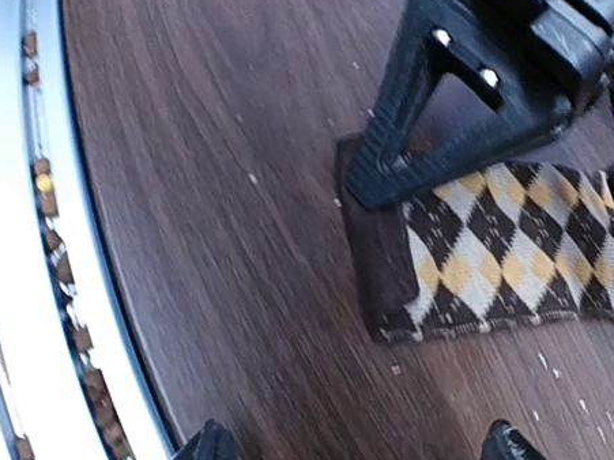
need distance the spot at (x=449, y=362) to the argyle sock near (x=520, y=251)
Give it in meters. Around 0.057 meters.
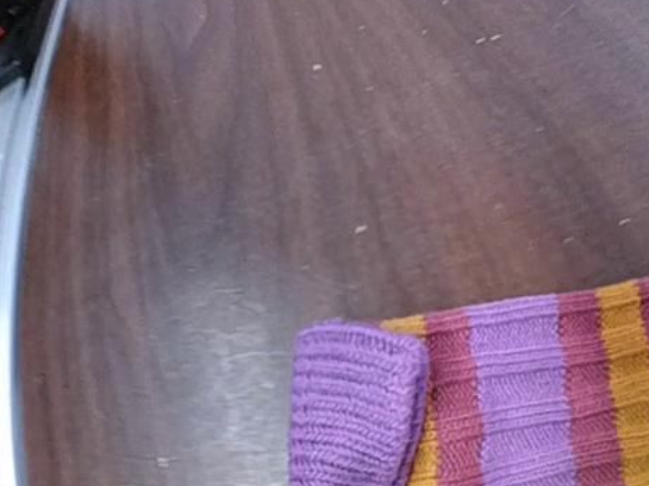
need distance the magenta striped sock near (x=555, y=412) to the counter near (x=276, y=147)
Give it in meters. Around 0.111 meters.
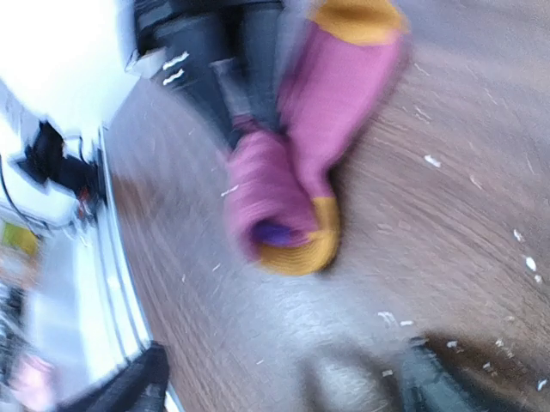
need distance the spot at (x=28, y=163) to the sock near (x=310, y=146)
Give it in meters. Around 0.391 meters.
